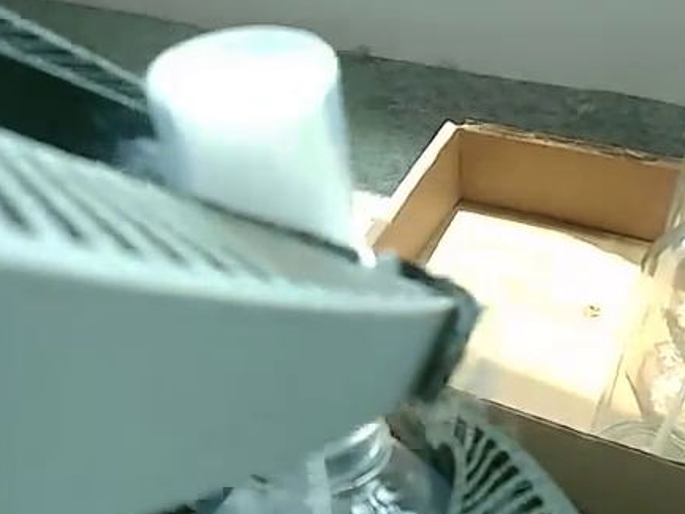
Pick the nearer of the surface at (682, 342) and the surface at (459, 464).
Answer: surface at (459, 464)
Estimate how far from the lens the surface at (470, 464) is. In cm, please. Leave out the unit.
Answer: 10.2
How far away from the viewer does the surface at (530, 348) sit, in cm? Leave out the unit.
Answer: 27.1
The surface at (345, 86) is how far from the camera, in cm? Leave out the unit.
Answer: 45.7
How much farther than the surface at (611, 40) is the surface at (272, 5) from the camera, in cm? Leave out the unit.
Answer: 9.2
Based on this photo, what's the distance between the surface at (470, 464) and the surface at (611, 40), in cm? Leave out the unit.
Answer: 37.4
